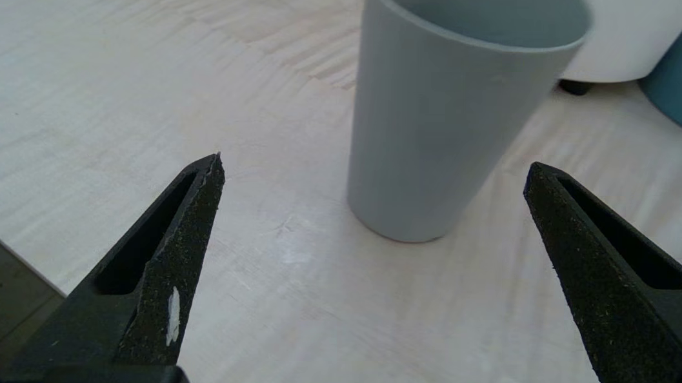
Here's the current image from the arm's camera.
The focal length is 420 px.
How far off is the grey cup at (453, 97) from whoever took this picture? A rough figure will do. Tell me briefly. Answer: Roughly 5 inches.
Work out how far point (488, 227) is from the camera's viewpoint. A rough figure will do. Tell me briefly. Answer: Estimated at 9 inches.
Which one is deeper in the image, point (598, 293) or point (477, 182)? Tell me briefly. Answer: It would be point (477, 182).
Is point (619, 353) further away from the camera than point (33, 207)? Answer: no
